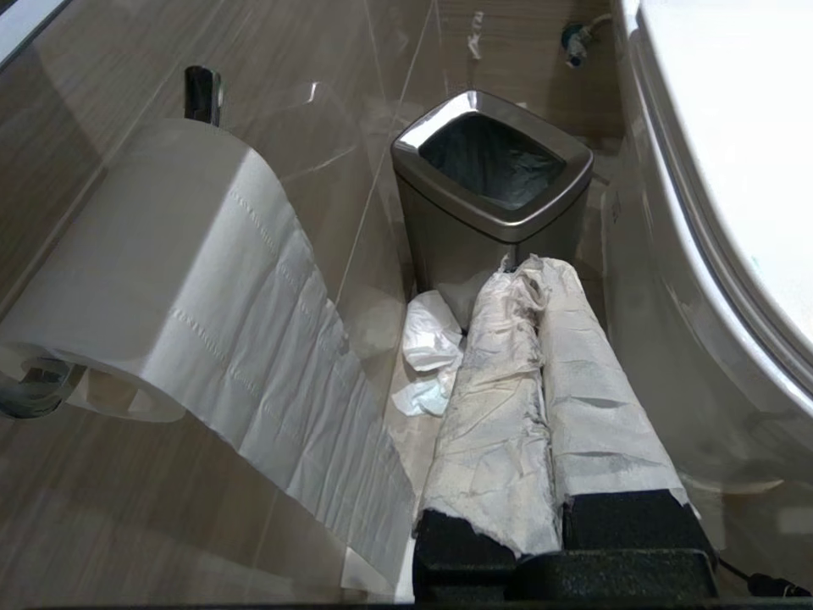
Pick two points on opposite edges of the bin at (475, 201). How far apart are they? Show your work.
True size ≈ 26.3 cm
Edge pixels: (410, 243), (574, 138)
Size in the image = sqrt((574 - 410)^2 + (243 - 138)^2) = 195 px
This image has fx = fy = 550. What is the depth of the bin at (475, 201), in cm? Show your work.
Distance from the camera = focal length * true size / size in the image = 550 * 26.3 / 195 = 74.2 cm
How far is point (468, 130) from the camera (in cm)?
74.6
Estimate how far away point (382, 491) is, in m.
0.44
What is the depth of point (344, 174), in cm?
56.9
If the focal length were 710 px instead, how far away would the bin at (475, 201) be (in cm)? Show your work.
Distance from the camera = focal length * true size / size in the image = 710 * 26.3 / 195 = 95.8 cm
